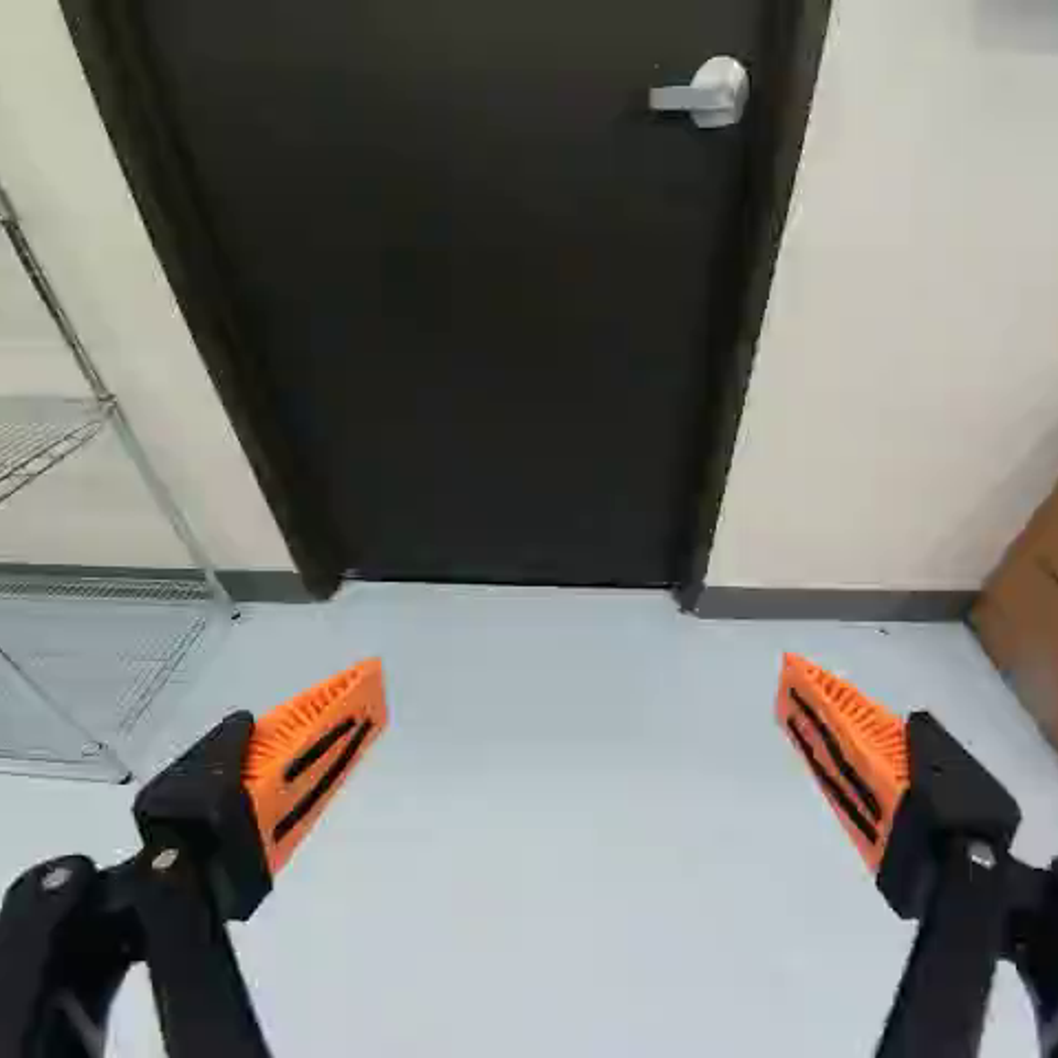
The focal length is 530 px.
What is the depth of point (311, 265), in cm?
95.9
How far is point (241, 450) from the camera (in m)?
1.178
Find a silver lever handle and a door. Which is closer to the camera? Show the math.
Silver lever handle: pixel (710, 93), depth ≈ 74.4 cm
Door: pixel (459, 289), depth ≈ 97.3 cm
Comparison: 74.4 < 97.3
Closer: silver lever handle
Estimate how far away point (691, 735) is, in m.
1.103
